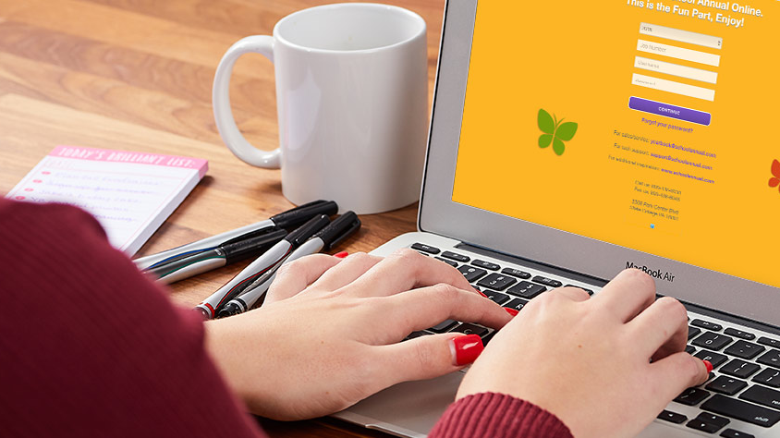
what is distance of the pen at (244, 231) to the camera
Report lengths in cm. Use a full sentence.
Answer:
The estimated depth of the pen at (244, 231) from the camera is 83.0 centimeters.
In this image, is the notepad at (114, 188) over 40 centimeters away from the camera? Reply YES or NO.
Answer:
YES
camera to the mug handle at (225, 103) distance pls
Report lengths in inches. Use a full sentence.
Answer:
The distance between the lens and the mug handle at (225, 103) is 35.1 inches.
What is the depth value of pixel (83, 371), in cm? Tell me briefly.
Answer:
Looking through the camera, pixel (83, 371) is about 47.3 centimeters away.
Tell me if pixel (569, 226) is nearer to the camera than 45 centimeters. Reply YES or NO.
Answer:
NO
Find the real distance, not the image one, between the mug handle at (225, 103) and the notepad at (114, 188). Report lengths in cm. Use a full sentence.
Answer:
Measured in 3D, the distance from the mug handle at (225, 103) to the notepad at (114, 188) is 7.4 centimeters.
